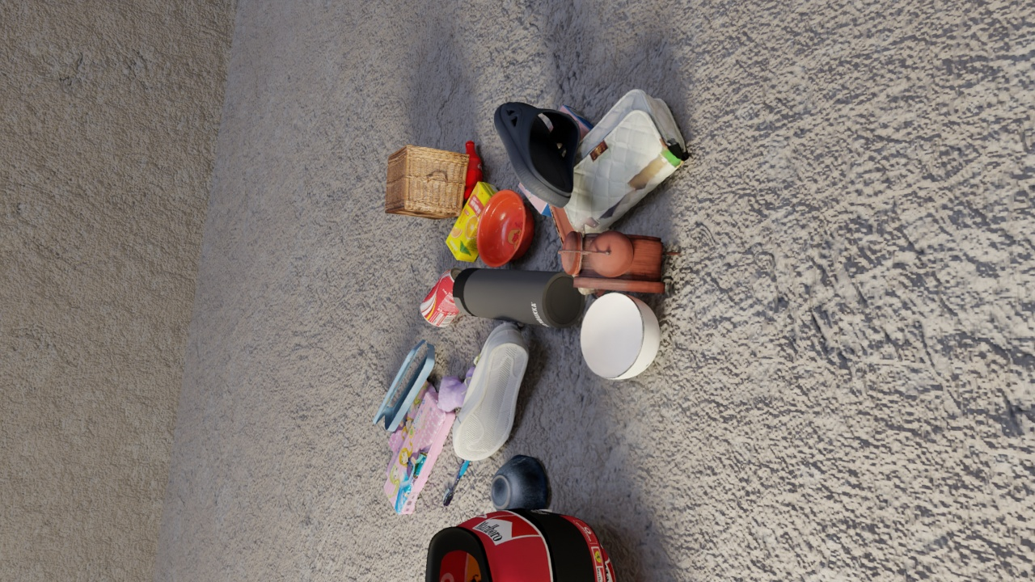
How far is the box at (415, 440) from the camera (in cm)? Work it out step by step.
Edge pixels: (436, 392), (388, 498)
Physical size ≈ 21.8 cm
Apparent size = sqrt((436 - 388)^2 + (498 - 392)^2) = 116 px
Focal length ≈ 740 px
Distance from the camera = focal length * physical size / apparent size = 740 * 21.8 / 116 = 139.1 cm
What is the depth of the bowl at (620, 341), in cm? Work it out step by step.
Edge pixels: (619, 292), (619, 380)
Physical size ≈ 11.5 cm
Apparent size = 380 - 292 = 88 px
Distance from the camera = focal length * physical size / apparent size = 740 * 11.5 / 88 = 96.7 cm
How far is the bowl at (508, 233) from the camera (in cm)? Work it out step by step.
Edge pixels: (502, 190), (502, 266)
Physical size ≈ 12.6 cm
Apparent size = 266 - 190 = 76 px
Distance from the camera = focal length * physical size / apparent size = 740 * 12.6 / 76 = 122.7 cm
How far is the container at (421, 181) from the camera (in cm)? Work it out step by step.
Edge pixels: (386, 182), (465, 182)
Physical size ≈ 14.6 cm
Apparent size = 465 - 386 = 79 px
Distance from the camera = focal length * physical size / apparent size = 740 * 14.6 / 79 = 136.8 cm
